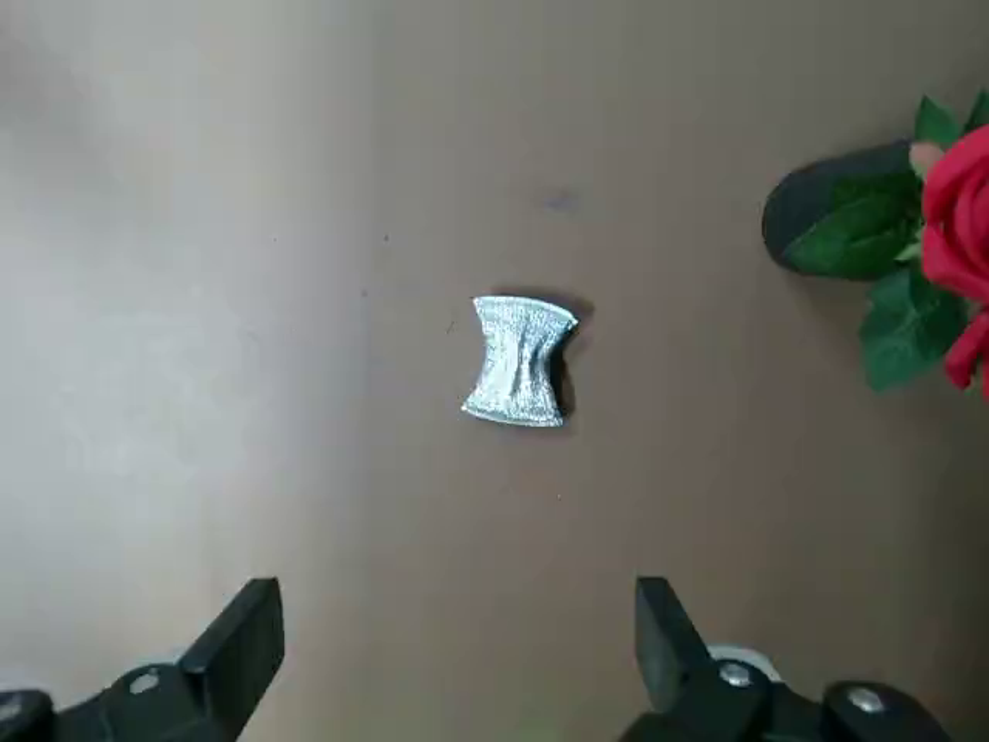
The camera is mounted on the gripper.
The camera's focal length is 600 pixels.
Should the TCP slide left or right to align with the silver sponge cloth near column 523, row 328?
Right for the silver sponge cloth near column 523, row 328.
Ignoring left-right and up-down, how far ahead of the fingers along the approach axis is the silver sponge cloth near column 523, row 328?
Roughly 15.8 inches ahead of the tips.
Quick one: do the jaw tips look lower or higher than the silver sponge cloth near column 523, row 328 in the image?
In the image, the jaw tips appear lower than the silver sponge cloth near column 523, row 328.
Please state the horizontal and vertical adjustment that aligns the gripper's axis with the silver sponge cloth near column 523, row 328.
Move the gripper 1.2 inches right and 2.0 inches up.
